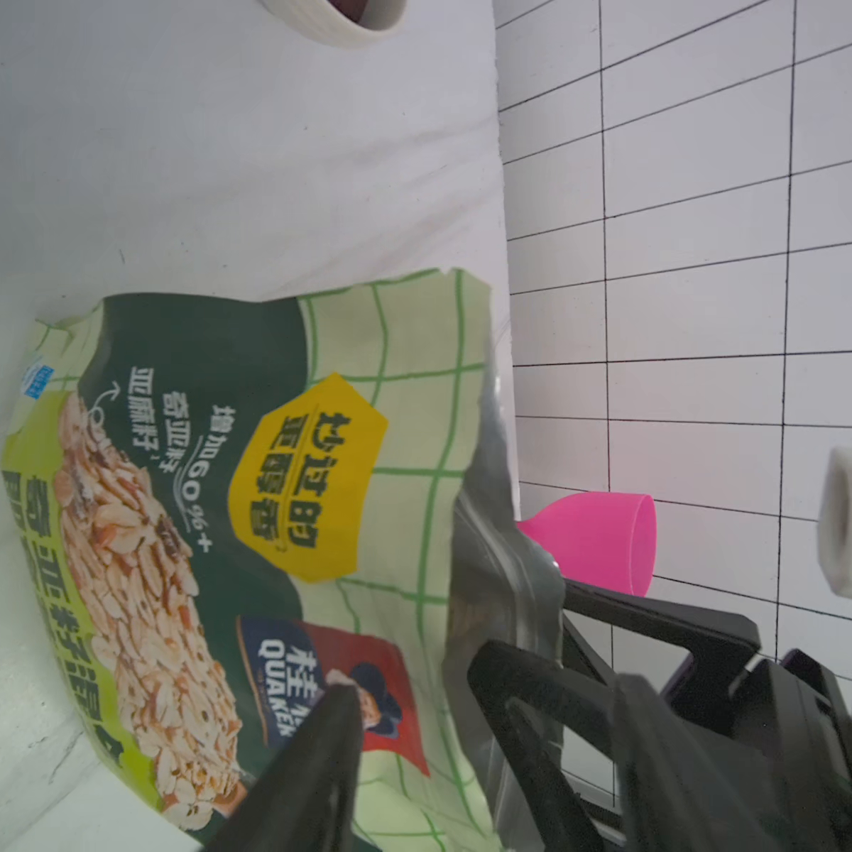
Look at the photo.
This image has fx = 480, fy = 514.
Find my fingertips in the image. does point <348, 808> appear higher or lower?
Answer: Lower
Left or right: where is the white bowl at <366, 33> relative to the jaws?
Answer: Left
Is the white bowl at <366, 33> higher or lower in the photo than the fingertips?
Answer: Higher
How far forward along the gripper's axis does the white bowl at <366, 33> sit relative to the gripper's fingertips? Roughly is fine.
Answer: 0.27 m
